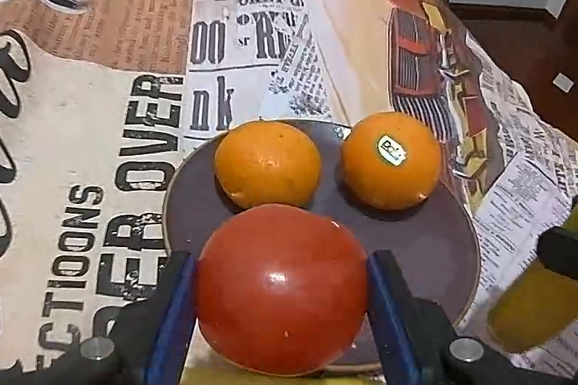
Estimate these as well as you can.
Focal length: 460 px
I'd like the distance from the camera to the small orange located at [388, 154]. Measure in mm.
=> 269 mm.
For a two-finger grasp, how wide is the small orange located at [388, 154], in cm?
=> 6.4 cm.
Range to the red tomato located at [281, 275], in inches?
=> 4.0 in.
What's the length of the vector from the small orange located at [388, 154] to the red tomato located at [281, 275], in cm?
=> 18.0 cm.
